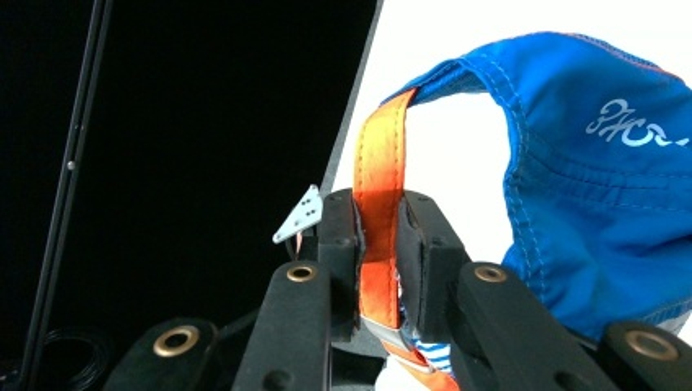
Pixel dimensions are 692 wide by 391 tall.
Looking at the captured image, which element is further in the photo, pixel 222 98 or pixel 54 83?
pixel 222 98

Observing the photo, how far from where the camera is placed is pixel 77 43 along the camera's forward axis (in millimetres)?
878

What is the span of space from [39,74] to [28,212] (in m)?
0.35

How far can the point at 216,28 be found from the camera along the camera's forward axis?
1.05 metres

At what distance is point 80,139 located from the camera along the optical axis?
925 millimetres

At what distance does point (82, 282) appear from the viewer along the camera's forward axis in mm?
1039

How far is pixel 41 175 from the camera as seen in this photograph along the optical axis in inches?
35.63

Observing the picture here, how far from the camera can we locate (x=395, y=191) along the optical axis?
107 mm

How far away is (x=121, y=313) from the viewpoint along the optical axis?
1.14 metres

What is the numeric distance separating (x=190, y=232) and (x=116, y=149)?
0.35 m

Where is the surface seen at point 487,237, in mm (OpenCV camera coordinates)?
(173, 51, 432)

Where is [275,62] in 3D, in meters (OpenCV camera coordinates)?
(-0.237, -0.446, 1.190)

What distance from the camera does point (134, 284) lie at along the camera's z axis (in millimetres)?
1137

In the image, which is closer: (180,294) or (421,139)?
(421,139)

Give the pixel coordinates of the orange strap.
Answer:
[376, 220]

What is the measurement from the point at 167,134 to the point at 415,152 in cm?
83.4

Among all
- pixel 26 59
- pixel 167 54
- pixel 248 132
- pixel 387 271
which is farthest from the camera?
pixel 248 132

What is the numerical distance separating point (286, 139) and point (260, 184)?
192 millimetres
